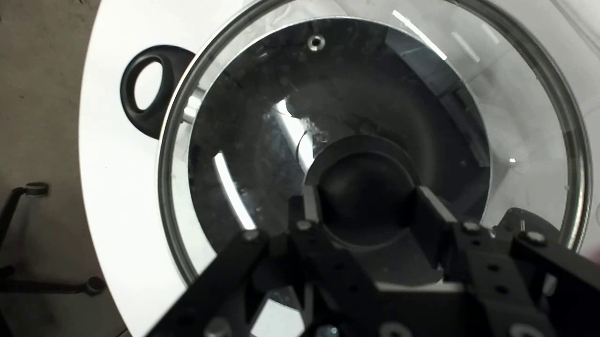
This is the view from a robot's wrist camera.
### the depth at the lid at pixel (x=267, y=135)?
The camera's distance to the lid at pixel (x=267, y=135) comes out to 0.223 m.

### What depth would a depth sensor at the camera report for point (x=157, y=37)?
Point (x=157, y=37) sits 0.408 m from the camera.

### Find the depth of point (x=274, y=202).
The range from the camera to point (x=274, y=202) is 0.224 m.

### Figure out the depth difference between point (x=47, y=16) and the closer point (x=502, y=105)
The depth gap between point (x=502, y=105) and the farther point (x=47, y=16) is 0.898 m.

